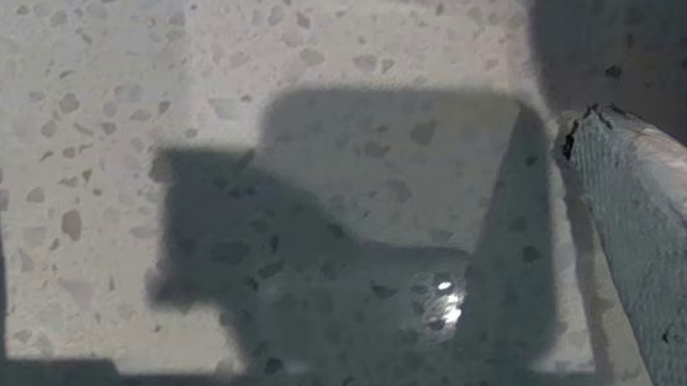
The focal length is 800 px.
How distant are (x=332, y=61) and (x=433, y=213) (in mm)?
31

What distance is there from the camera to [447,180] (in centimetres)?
13.9

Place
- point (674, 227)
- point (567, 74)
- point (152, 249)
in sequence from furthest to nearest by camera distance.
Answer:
point (567, 74) > point (152, 249) > point (674, 227)

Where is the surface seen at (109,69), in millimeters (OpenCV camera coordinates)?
(-39, -21, 130)

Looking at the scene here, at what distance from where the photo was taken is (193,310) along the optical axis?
0.12 metres

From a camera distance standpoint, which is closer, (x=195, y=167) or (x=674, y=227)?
(x=674, y=227)

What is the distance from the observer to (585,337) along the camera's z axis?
0.454ft

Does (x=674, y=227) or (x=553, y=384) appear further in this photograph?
(x=553, y=384)

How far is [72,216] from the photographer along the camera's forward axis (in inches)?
4.88

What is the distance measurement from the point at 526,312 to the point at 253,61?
0.06 metres

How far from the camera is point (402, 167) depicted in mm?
138

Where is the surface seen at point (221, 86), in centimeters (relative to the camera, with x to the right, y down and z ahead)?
(-2.1, -1.8, 13.4)

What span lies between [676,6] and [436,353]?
0.253 feet

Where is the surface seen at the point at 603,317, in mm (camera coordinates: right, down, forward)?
(41, 20, 140)

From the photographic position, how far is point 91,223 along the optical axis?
124mm

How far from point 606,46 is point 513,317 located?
5.1 centimetres

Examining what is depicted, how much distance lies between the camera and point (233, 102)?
0.438 ft

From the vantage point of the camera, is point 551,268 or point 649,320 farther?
point 551,268

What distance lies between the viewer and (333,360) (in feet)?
0.42

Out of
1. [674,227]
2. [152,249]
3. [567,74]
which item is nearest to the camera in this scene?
[674,227]

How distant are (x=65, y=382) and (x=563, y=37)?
0.337ft

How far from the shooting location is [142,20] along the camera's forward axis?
133mm

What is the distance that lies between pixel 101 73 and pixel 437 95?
0.06m
